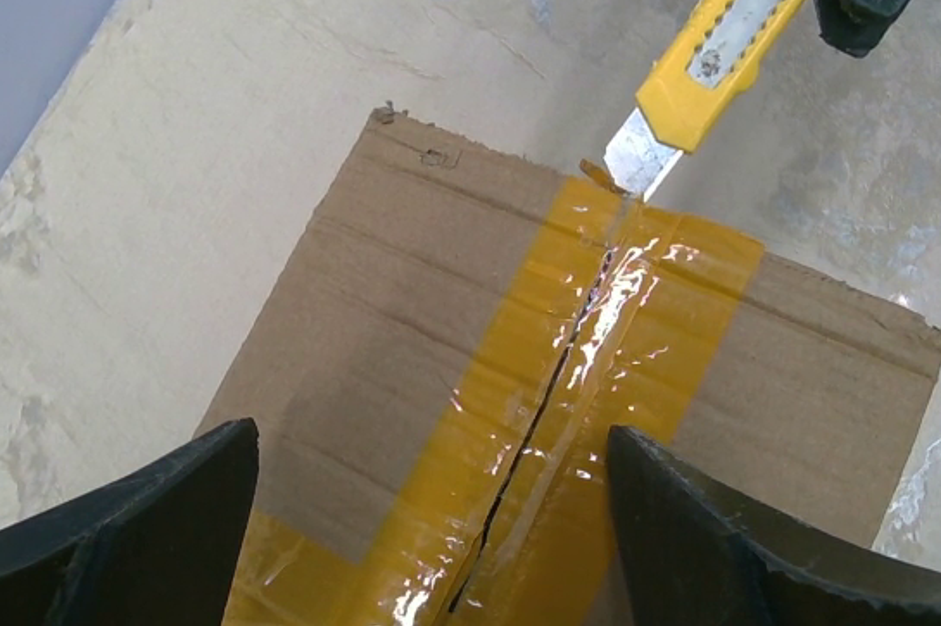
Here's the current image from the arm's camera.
Question: Give me the side offset to the box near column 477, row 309, measured from the fingertips. Reply in plain English.
Answer: The lateral offset of the box from the gripper fingertips is 0.4 inches to the right.

Question: Is the gripper going to be short of the box even after moving 3 inches in the direction it points? True or false?
Answer: False.

